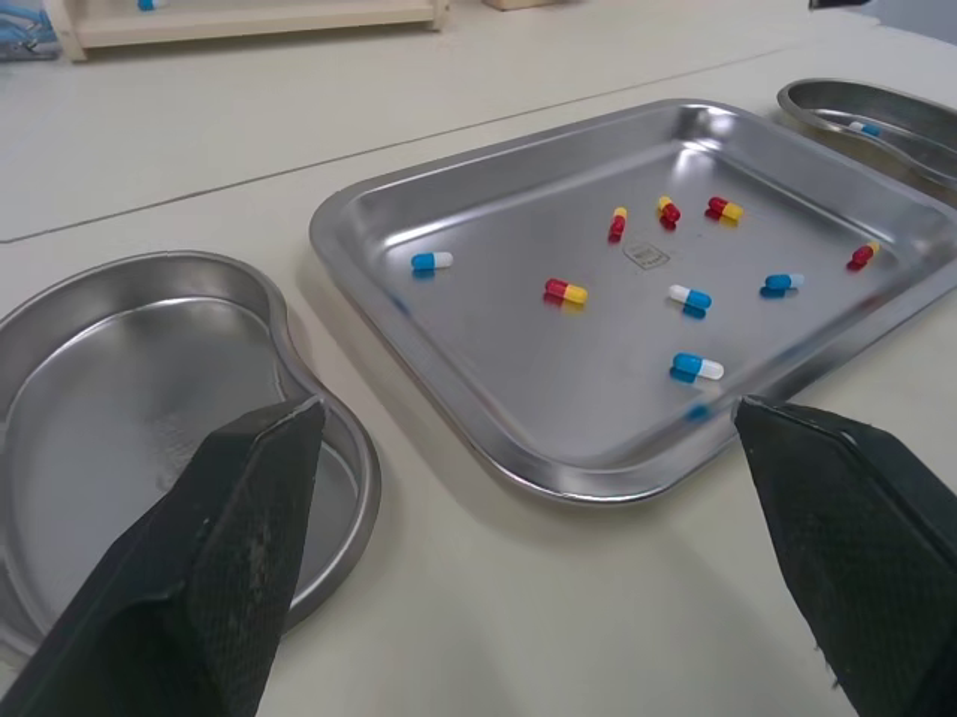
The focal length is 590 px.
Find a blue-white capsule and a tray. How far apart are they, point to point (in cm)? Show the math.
Blue-white capsule: pixel (690, 365), depth ≈ 24.4 cm
Tray: pixel (562, 395), depth ≈ 23.7 cm
Difference in the image plane ≈ 5.5 cm
Depth difference = 24.4 − 23.7 = 0.7 cm
Total distance = √(difference in the image plane² + depth difference²) = √(5.5² + 0.7²) = 5.5 cm
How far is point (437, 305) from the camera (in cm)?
26.9
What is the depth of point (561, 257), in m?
0.302
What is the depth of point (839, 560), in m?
0.073
